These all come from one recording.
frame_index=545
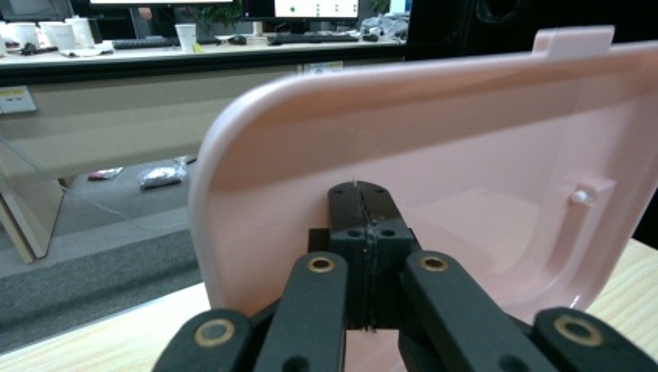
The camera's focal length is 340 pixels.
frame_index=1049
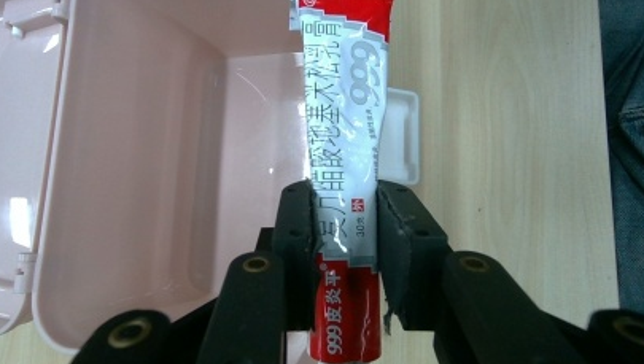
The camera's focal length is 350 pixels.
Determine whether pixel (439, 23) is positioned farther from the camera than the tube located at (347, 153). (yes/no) Yes.
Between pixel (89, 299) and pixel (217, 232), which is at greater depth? Pixel (217, 232).
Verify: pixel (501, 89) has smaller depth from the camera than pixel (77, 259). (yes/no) No.
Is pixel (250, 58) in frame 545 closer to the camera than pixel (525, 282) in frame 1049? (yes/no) No.
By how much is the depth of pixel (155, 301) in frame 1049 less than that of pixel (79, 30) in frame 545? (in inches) 43.2 inches.
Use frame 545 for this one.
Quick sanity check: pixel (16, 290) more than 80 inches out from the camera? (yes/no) No.
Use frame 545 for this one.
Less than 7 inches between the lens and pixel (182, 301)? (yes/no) No.
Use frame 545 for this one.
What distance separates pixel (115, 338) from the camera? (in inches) About 13.2 inches.
